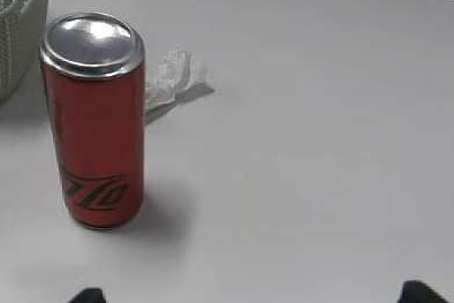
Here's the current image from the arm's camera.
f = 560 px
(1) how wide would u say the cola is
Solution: about 0.052 m
